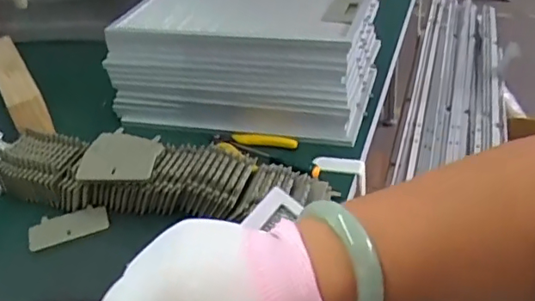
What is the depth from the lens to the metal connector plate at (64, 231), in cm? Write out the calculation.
Edges: (28, 238), (107, 213)
Physical span across the line of sight ≈ 9.3 cm
Span in pixels = √((107 − 28)² + (238 − 213)²) = 83 px
Focal length ≈ 560 px
Depth = focal length × physical span ÷ span in pixels = 560 × 9.3 ÷ 83 = 62.7 cm
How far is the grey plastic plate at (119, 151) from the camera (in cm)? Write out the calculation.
Edges: (84, 153), (160, 153)
Physical span across the line of sight ≈ 8.7 cm
Span in pixels = 160 − 84 = 76 px
Depth = focal length × physical span ÷ span in pixels = 560 × 8.7 ÷ 76 = 64.1 cm
